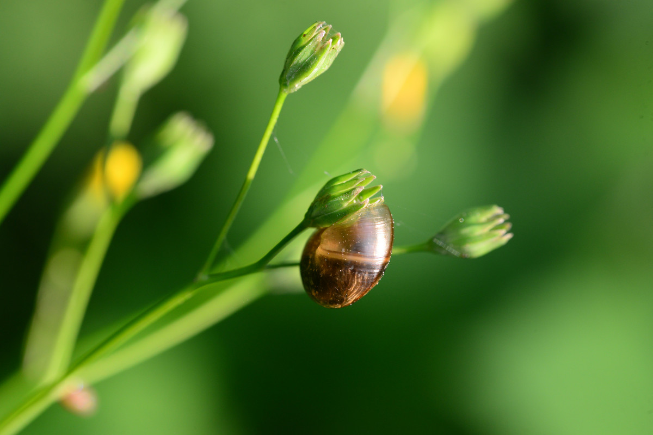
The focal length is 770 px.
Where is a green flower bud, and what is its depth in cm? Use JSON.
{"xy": [154, 47], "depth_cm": 6.0}
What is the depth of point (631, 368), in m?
0.081
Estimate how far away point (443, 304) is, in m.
0.081
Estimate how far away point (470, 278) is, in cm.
8.2
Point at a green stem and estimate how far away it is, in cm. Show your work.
Pixel: (245, 183)
Endpoints: (201, 277), (284, 92)
Apparent size = √((284 - 201)² + (277 - 92)²) = 203 px
True size ≈ 1.2 cm
Depth = focal length × true size / apparent size = 770 × 1.2 / 203 = 4.6 cm
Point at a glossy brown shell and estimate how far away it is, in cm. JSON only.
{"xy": [348, 258], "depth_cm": 4.4}
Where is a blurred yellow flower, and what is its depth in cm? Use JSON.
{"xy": [404, 91], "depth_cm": 7.5}
